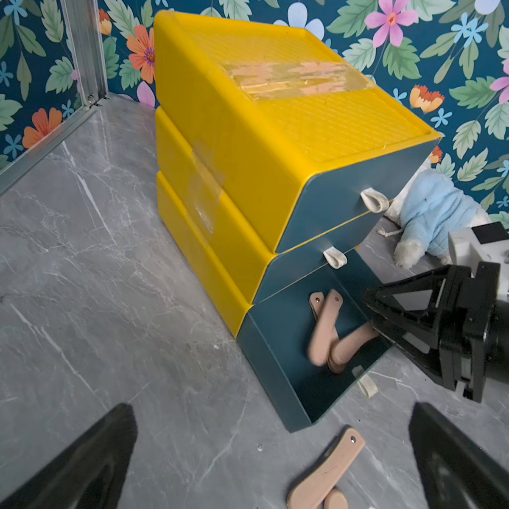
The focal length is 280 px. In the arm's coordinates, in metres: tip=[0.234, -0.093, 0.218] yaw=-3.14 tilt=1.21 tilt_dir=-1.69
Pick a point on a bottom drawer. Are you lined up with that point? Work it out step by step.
Bottom drawer: pixel (304, 387)
Going straight down, the gripper lands at: (203, 481)
Gap right in the picture: about 0.098 m
Gap up in the picture: about 0.082 m
Picture right, in the arm's axes = (cos(yaw), sin(yaw)) = (cos(-3.14), sin(-3.14)) = (-1.000, -0.002)
Picture up, in the arm's axes = (-sin(yaw), cos(yaw)) = (0.002, -1.000)
Move = gap right * picture right + gap up * picture up = 0.098 * (-1.000, -0.002) + 0.082 * (0.002, -1.000) = (-0.098, -0.082) m
New position = tip + move = (0.234, -0.093) + (-0.098, -0.082) = (0.136, -0.175) m
Distance to move = sqrt((-0.098)^2 + (-0.082)^2) = 0.128 m
Lined up (within 0.02 m)? 0.128 >= 0.02, so no
